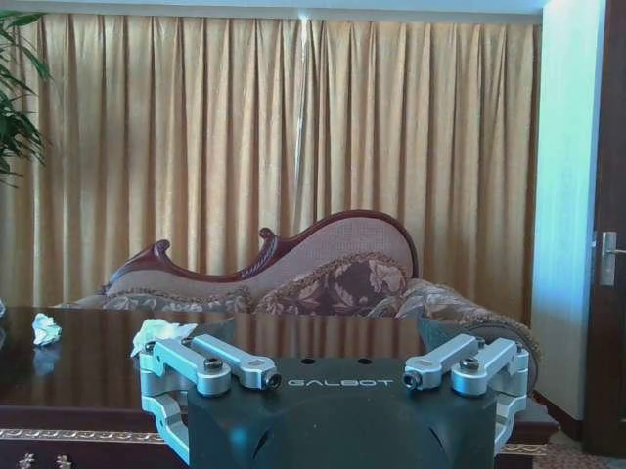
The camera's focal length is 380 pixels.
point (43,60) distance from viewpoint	250 centimetres
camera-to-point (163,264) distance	205 centimetres
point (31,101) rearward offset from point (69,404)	206 centimetres
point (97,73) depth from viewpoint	252 centimetres
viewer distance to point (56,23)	250 centimetres
